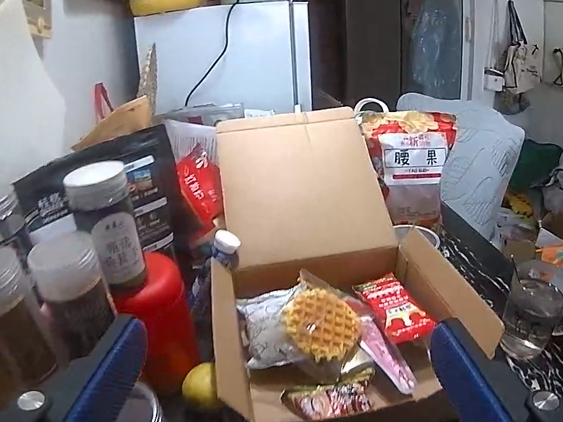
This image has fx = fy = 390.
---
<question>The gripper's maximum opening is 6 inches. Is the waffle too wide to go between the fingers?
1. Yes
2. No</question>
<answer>2</answer>
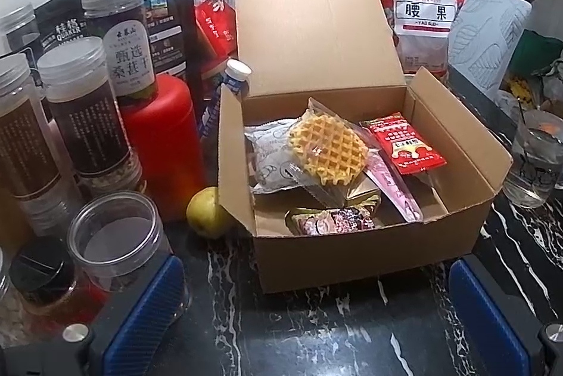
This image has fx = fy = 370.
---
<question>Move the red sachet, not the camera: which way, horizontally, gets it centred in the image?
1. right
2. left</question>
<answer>2</answer>
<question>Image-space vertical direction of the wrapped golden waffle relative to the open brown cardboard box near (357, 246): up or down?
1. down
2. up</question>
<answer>2</answer>
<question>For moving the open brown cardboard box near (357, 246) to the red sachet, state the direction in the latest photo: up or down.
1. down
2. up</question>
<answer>2</answer>
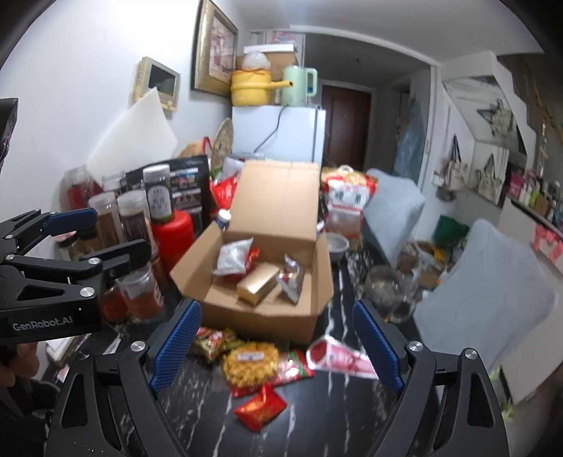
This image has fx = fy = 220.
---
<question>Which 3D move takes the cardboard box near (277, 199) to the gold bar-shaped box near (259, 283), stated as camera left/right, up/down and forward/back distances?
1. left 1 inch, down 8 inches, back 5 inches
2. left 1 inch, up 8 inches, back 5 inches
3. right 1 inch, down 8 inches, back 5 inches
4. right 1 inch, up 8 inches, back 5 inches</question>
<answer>1</answer>
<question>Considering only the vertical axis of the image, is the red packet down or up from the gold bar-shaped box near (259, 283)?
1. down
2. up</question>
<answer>1</answer>
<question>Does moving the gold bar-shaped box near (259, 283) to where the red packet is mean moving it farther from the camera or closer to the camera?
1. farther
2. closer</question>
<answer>2</answer>
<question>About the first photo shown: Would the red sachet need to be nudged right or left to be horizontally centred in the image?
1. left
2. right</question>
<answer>1</answer>
